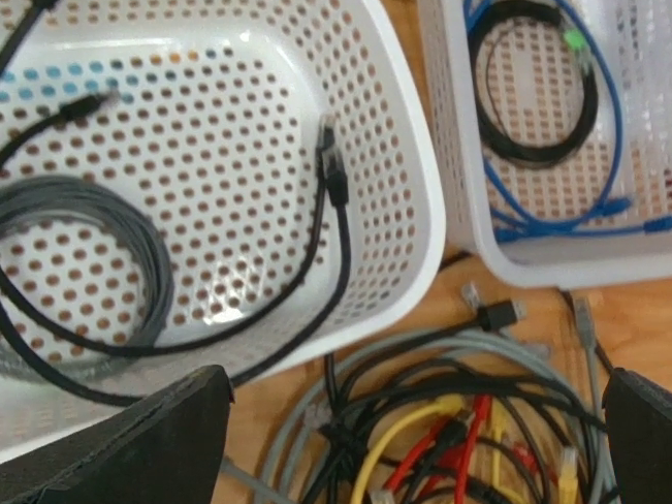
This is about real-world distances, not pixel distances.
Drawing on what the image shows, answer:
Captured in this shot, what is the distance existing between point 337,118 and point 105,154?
15.1 centimetres

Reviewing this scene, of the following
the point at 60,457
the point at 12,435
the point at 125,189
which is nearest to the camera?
the point at 60,457

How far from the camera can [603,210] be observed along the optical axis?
0.559m

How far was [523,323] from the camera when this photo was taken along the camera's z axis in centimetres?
51.9

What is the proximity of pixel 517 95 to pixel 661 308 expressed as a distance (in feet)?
0.761

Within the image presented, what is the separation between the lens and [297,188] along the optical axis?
18.49 inches

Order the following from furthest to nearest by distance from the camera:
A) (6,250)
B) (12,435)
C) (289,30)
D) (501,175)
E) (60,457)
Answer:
(501,175), (289,30), (6,250), (12,435), (60,457)

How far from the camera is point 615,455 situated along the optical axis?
0.131 meters

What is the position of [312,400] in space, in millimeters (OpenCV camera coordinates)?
(-14, 97, 436)

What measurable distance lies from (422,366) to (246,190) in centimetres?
16.7

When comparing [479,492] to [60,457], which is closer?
[60,457]

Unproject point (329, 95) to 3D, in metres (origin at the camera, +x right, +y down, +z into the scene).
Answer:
(-0.002, -0.107, 0.472)

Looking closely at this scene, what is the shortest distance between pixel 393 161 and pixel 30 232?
217 mm

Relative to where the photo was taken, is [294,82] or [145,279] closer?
[145,279]

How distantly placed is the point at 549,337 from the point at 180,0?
357 mm

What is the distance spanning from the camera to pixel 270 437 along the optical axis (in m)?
0.429

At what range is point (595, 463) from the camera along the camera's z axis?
1.527ft

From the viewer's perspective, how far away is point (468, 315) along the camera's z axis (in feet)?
1.644

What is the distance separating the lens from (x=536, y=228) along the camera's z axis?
1.733ft

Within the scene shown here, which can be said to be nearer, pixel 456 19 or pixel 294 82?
pixel 456 19

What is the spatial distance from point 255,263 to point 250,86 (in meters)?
0.120

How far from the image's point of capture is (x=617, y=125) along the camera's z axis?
1.906 ft

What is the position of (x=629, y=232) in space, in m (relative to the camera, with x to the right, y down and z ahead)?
(0.243, -0.017, 0.532)
